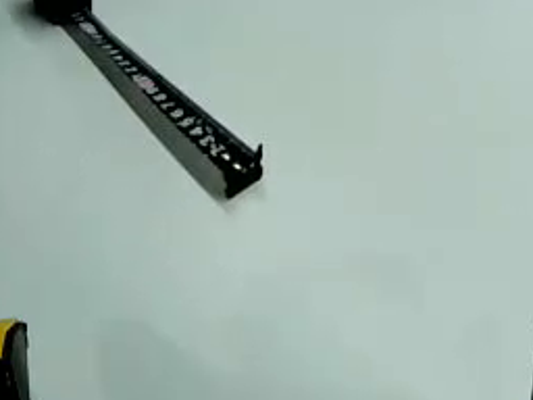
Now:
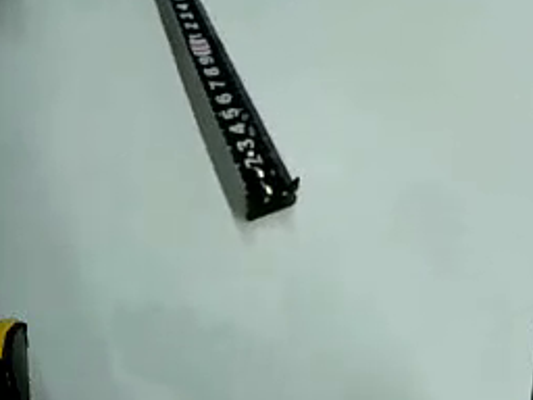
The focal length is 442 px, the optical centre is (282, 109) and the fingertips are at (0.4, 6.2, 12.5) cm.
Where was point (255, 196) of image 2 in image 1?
[230, 177]
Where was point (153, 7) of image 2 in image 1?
[90, 65]
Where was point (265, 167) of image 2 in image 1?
[229, 151]
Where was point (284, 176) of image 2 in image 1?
[247, 151]
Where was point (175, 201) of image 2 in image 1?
[156, 201]
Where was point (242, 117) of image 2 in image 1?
[197, 122]
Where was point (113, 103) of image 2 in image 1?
[77, 142]
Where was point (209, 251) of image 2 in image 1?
[198, 232]
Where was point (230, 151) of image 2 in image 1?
[197, 149]
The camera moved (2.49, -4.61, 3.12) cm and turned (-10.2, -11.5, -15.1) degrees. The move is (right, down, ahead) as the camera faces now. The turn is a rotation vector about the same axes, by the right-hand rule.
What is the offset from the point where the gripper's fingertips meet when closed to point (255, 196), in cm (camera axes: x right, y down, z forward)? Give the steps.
In image 1: (230, 177)
Lens distortion: small
With the camera's turn undone = (230, 177) rotated by (10.2, 11.5, 15.1) degrees = (313, 94)
Parallax in y = 94 - 196 = -102 px
Pixels from centre = 94 - 109 = -15 px
Depth = (focal length * move down - pixels from centre * move ahead) / parallax = (442 * (-4.61) - (-15) * 3.12) / (-102) = (-2037.62 - (-46.8)) / (-102) = -1990.82 / (-102) = 19.5 cm
Right of the camera = (x - centre x) * depth / focal length = (255 - 282) * 19.5 / 442 = -1.2 cm
Down from the camera = (y - centre y) * depth / focal length = (196 - 109) * 19.5 / 442 = 3.8 cm
From the fingertips = (right, down, depth) - fingertips = (-1.2, 3.8, 19.5) - (0.4, 6.2, 12.5) = (-1.6, -2.4, 7.0) cm
Between the fingers? no
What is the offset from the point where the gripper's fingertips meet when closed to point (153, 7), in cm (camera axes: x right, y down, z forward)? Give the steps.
In image 1: (90, 65)
Lens distortion: too large to triangulate
Depth ≈ 27.0 cm
Right of the camera ≈ -8.3 cm
Down from the camera ≈ -6.6 cm
From the fingertips = (right, down, depth) - fingertips = (-8.3, -6.6, 27.0) - (0.4, 6.2, 12.5) = (-8.7, -12.8, 14.5) cm
Between the fingers? no
